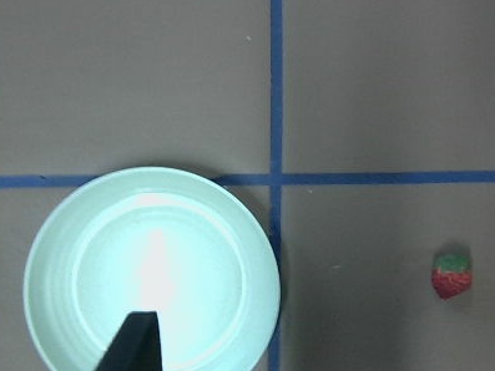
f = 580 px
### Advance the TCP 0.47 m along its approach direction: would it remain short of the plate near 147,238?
No.

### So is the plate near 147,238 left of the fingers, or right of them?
left

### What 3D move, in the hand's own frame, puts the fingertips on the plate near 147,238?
Left: 0.133 m / down: 0.068 m / forward: 0.295 m.

